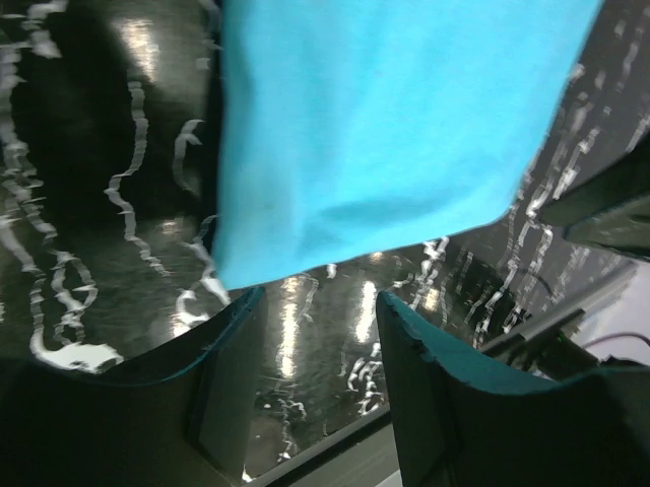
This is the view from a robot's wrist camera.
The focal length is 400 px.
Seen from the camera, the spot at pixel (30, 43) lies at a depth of 10.9 cm.
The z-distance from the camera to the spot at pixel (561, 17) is 21.4 cm.
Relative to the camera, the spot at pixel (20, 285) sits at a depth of 13.8 cm.
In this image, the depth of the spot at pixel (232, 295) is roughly 19.6 cm.
